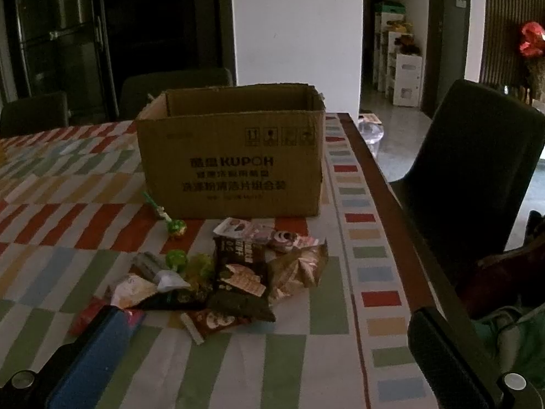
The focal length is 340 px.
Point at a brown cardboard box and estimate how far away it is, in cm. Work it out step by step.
Pixel: (241, 151)
Opposite edges: (140, 153), (322, 149)
Size in the image = sqrt((322 - 140)**2 + (153 - 149)**2) = 182 px
Real size ~ 22.6 cm
Distance from the camera = focal length * real size / size in the image = 340 * 22.6 / 182 = 42.2 cm
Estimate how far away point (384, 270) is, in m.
0.367
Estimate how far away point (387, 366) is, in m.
0.262
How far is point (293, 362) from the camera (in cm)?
27.5
